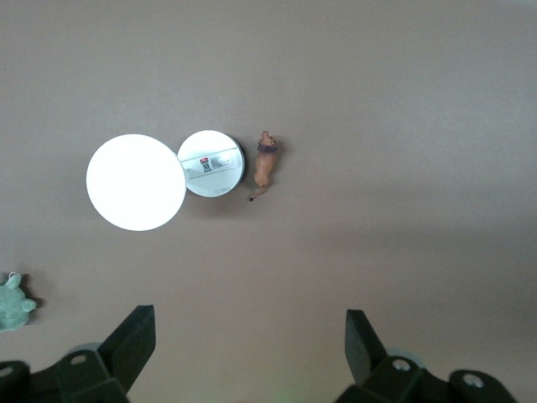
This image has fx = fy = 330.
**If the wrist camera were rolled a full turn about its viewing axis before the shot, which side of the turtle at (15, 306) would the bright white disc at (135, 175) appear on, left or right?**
right

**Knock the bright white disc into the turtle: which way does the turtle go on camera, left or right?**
left

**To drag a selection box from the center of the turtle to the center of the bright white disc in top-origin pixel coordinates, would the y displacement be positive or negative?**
negative

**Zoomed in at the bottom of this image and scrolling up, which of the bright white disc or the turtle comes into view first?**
the turtle

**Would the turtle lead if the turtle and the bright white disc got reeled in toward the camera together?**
no

